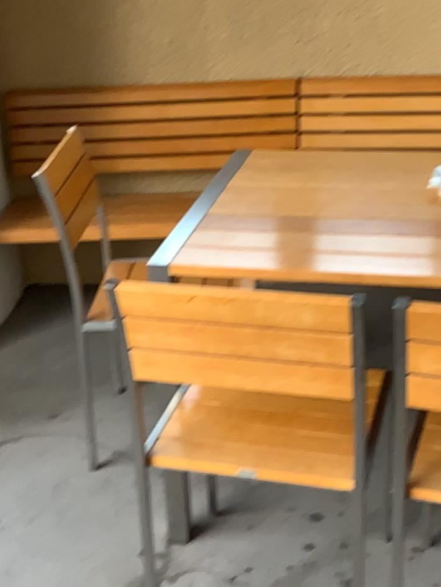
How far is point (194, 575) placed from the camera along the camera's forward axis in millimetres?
2299

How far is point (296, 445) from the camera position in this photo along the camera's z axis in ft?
6.44

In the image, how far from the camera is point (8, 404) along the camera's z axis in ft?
10.1

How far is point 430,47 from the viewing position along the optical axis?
342cm

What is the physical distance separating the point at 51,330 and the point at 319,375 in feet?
6.88

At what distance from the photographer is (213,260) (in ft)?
7.02

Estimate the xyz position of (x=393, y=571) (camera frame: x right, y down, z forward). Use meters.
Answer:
(0.40, 0.64, 2.29)

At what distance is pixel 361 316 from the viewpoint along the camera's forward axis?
1.65m

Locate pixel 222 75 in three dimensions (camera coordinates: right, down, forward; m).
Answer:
(0.01, -0.78, 3.54)

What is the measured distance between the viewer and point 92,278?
2667 mm

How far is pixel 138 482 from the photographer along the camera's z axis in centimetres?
209

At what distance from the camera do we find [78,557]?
2379 mm

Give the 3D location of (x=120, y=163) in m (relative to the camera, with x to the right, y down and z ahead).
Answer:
(-0.37, -0.48, 3.62)
